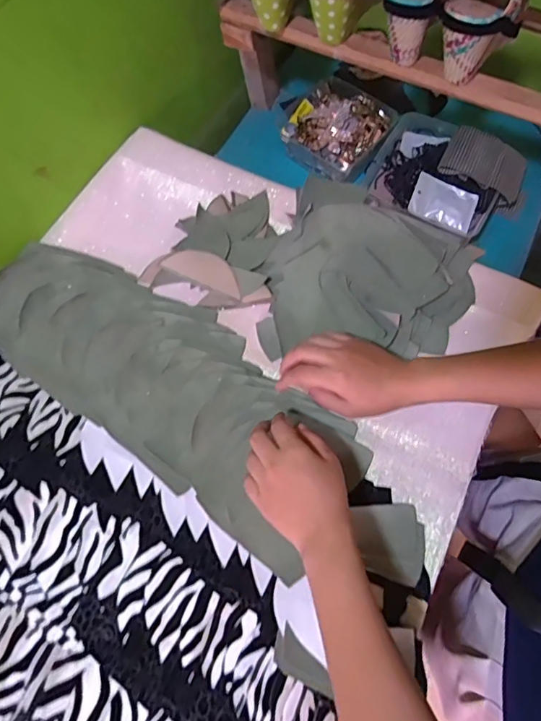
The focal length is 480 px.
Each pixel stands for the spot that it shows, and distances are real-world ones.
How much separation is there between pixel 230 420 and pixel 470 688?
34.4cm

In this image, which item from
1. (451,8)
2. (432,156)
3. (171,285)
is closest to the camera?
(451,8)

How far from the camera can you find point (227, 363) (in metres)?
0.585

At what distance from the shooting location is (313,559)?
1.358 feet

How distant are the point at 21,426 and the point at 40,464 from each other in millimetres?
52

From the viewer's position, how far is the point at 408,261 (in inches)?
21.38

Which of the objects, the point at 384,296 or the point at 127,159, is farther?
the point at 127,159

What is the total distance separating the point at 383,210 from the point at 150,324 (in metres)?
0.308

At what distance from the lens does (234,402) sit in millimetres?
566

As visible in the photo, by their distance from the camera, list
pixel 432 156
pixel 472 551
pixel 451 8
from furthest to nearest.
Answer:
pixel 432 156 → pixel 472 551 → pixel 451 8

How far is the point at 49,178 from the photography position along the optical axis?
0.627 meters

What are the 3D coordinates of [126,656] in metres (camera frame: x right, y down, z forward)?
(-0.124, 0.261, 0.514)

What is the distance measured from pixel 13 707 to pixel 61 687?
4.0 centimetres

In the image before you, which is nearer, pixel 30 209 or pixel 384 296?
pixel 384 296

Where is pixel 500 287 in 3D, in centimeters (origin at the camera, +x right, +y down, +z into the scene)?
(28.7, -9.2, 56.2)

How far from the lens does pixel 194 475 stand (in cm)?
54.8

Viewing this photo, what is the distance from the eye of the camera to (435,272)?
54.2cm

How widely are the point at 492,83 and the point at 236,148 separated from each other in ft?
1.590

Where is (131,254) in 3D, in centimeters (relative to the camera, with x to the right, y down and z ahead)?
(-17.8, -14.4, 65.0)

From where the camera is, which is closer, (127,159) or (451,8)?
(451,8)

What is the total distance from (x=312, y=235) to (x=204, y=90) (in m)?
0.433

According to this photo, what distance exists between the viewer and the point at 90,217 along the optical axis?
66.8 centimetres

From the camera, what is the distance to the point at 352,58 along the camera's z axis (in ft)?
1.866
